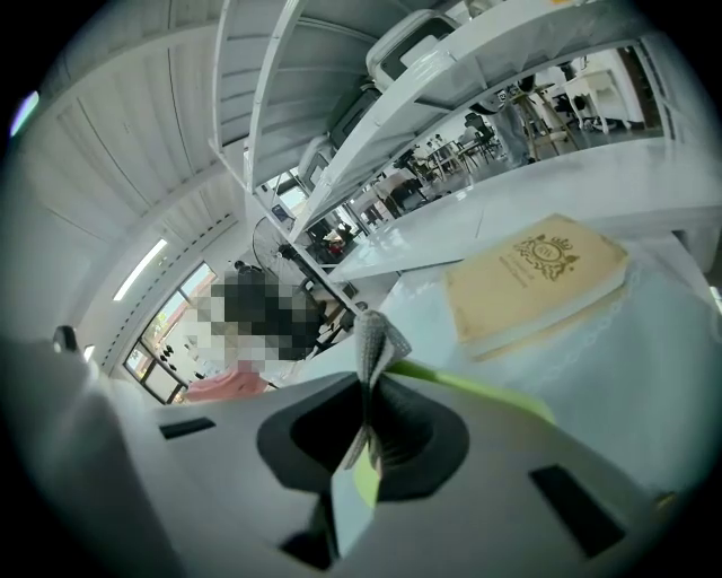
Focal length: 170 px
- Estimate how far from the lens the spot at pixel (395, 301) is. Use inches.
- 53.1 in
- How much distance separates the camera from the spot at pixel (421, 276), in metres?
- 1.371 m
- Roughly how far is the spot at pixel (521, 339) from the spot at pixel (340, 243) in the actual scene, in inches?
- 182.2 in
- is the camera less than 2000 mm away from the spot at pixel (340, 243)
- nope
